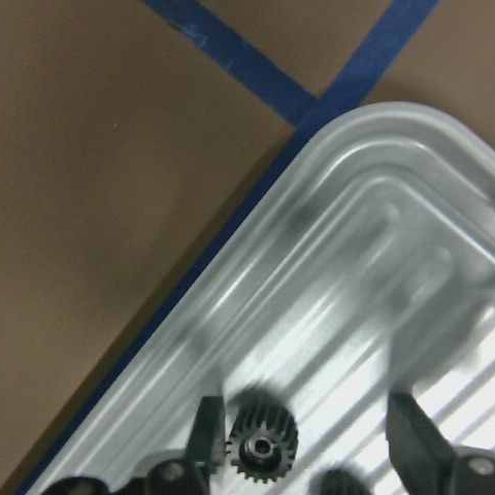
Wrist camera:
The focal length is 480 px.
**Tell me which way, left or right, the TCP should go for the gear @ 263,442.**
Left

